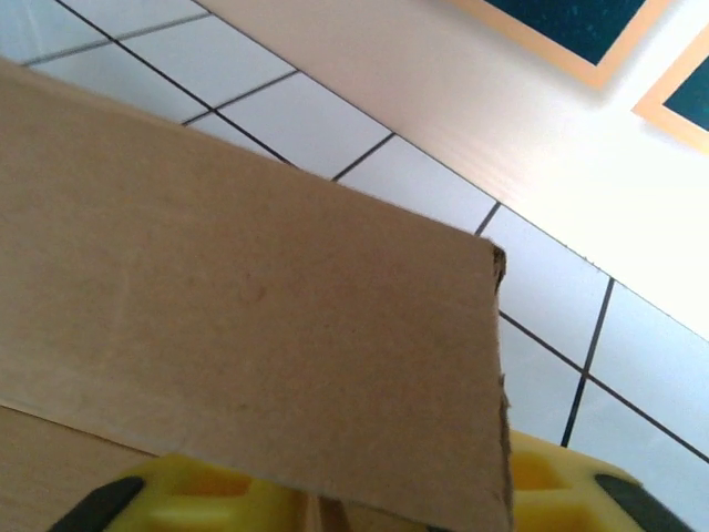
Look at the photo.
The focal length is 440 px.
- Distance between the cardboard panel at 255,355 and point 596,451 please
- 24.2 centimetres.
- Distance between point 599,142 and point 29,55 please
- 37.6 centimetres.
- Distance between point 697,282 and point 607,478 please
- 29.9 centimetres.
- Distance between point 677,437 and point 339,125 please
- 30.1 centimetres.
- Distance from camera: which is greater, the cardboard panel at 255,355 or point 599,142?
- Point 599,142.
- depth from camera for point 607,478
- 6.3 centimetres.
